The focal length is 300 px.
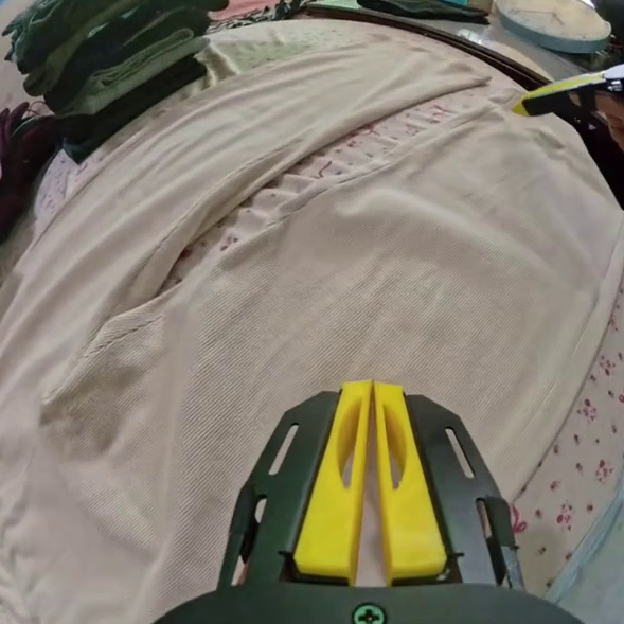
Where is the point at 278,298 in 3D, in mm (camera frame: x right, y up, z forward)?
(-19, 8, 173)

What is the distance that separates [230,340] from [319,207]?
4.08 inches

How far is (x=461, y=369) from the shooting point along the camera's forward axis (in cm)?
14.2

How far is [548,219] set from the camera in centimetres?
18.7

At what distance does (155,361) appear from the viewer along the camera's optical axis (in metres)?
0.17

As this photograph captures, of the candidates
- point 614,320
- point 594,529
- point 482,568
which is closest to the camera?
point 482,568

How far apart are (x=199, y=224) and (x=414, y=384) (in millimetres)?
181

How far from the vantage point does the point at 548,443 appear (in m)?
0.12

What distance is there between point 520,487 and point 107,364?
0.25 meters

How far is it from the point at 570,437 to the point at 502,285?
4.06 inches

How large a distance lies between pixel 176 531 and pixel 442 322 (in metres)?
0.18

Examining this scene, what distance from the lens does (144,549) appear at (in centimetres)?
11.9

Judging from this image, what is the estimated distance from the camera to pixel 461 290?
16.2 centimetres

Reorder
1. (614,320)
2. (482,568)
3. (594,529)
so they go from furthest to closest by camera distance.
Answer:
(614,320)
(594,529)
(482,568)

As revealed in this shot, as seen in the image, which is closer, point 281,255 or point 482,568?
point 482,568

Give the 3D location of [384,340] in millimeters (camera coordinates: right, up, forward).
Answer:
(38, -14, 154)

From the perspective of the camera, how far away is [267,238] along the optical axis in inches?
7.59

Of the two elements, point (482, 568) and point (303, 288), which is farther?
point (303, 288)

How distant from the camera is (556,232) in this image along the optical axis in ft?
0.59

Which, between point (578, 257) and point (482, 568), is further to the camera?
point (578, 257)

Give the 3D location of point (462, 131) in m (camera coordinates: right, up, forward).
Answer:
(0.129, 0.180, 0.239)

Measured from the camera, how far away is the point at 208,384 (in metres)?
0.15
